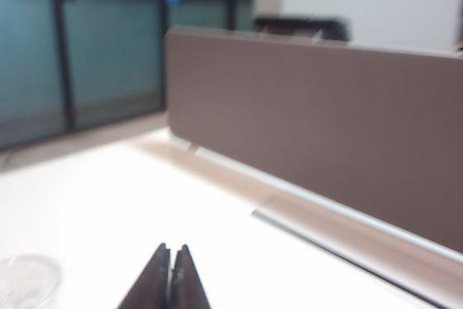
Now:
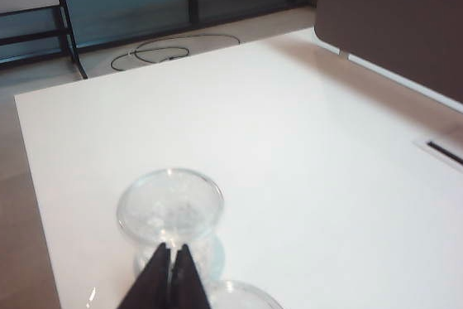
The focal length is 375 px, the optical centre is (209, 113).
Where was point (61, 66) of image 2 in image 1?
out of view
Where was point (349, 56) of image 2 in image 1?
[198, 149]
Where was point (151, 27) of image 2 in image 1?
[23, 135]
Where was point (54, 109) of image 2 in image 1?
out of view
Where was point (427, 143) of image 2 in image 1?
[252, 212]
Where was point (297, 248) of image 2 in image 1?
out of view
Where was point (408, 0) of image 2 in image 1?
[229, 103]
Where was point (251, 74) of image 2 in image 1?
[113, 171]
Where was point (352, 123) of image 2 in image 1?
[197, 203]
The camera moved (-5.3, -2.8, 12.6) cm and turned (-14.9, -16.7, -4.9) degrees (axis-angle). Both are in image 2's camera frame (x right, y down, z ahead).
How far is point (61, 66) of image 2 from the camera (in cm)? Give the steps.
Match in image 1: out of view, so can't triangulate
Depth by eye ≈ 257.2 cm
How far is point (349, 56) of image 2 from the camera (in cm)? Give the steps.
Match in image 1: (198, 149)
Lens distortion: small
Without the rotation = (198, 149) rotated by (14.9, 16.7, 4.9) degrees = (312, 54)
Parallax in x = 312 - 349 = -37 px
Pixels from centre = 312 - 209 = 103 px
Depth = (focal length · move right - pixels from centre · move ahead) / parallax = (375 · (-5.3) - 103 · 12.6) / (-37) = (-1987.5 - 1297.8) / (-37) = -3285.3 / (-37) = 88.8 cm
